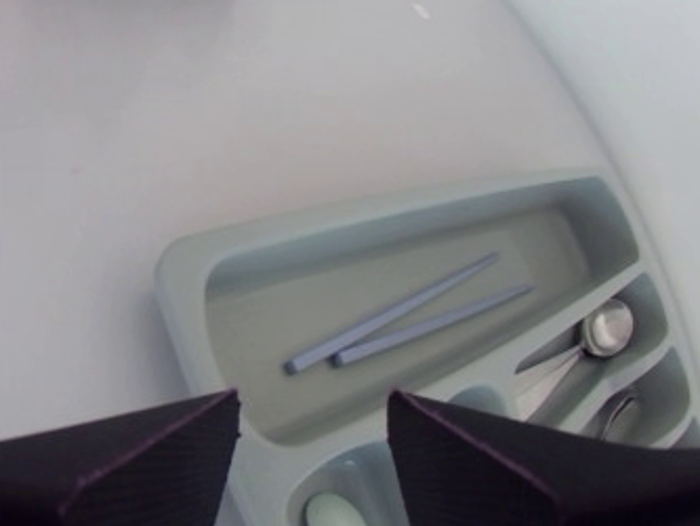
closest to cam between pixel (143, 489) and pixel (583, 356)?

pixel (143, 489)

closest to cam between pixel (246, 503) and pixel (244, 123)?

pixel (246, 503)

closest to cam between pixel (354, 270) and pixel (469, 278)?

pixel (354, 270)

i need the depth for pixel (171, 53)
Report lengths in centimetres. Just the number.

23.3

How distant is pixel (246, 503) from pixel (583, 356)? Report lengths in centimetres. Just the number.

27.6

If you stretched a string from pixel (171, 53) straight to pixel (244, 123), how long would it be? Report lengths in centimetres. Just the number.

6.0

